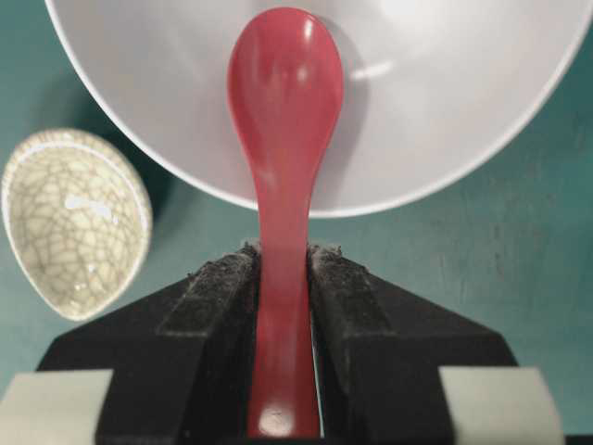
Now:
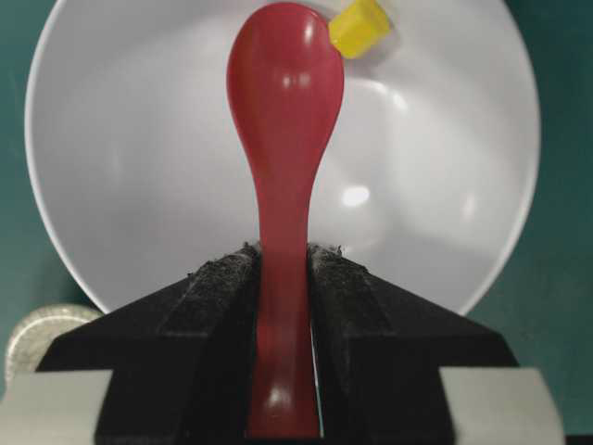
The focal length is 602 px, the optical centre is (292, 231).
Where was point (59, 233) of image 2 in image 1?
[71, 26]
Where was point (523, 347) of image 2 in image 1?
[553, 217]
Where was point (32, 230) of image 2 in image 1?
[39, 51]
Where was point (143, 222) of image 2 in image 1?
[162, 34]
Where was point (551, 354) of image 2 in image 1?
[581, 227]
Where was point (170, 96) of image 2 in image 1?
out of view
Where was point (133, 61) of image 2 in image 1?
out of view
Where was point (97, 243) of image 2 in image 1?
[112, 46]
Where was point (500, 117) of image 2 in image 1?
out of view
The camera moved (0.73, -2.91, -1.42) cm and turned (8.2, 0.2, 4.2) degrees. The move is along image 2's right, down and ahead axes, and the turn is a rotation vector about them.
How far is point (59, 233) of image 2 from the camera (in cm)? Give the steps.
Match in image 1: (71, 26)
Lens distortion: small
Corrected for the turn = (71, 26) rotated by (-8.2, -0.2, -4.2) degrees = (66, 134)
Disparity in y = 134 - 233 = -99 px
Pixels from centre = 134 - 231 = -97 px
Depth = (focal length * move down - pixels from centre * move ahead) / disparity = (602 * (-2.91) - (-97) * (-1.42)) / (-99) = (-1751.82 - 137.74) / (-99) = -1889.56 / (-99) = 19.1 cm
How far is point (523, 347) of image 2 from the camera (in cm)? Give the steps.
Match in image 1: (553, 217)
Lens distortion: small
Corrected for the turn = (553, 217) rotated by (-8.2, -0.2, -4.2) degrees = (553, 284)
Disparity in y = 284 - 347 = -63 px
Pixels from centre = 284 - 231 = 53 px
Depth = (focal length * move down - pixels from centre * move ahead) / disparity = (602 * (-2.91) - 53 * (-1.42)) / (-63) = (-1751.82 - (-75.26)) / (-63) = -1676.56 / (-63) = 26.6 cm
